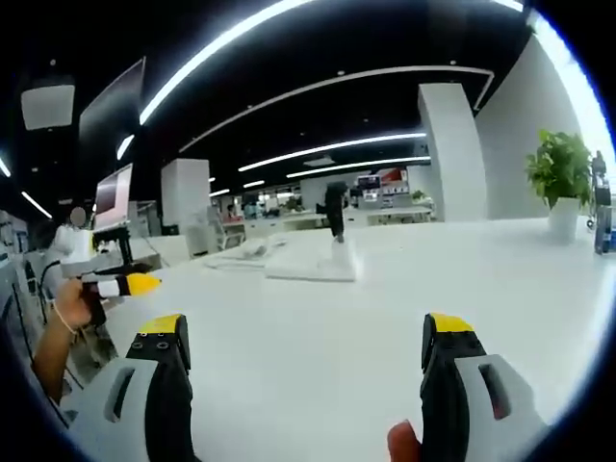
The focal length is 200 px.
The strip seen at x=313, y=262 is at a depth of 16.6 inches.
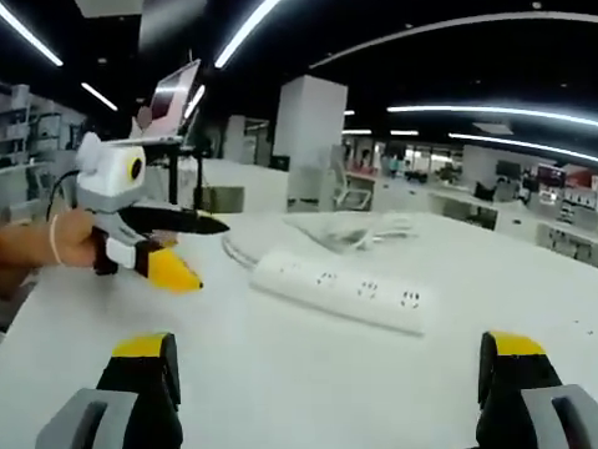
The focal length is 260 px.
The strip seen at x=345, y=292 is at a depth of 10.1 inches.
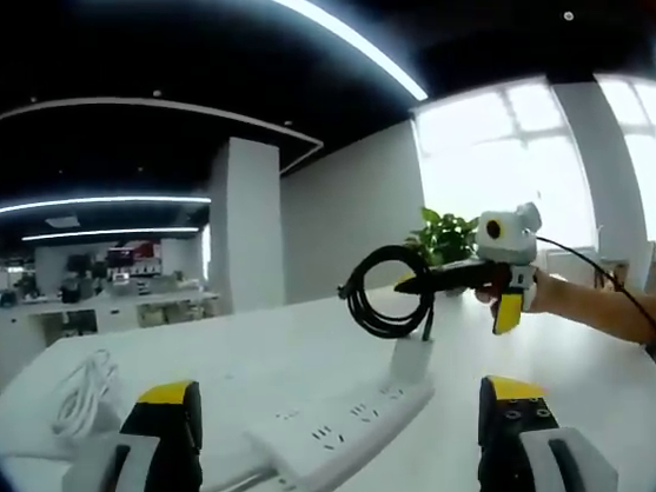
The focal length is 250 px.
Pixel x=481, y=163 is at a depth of 77.7 inches.
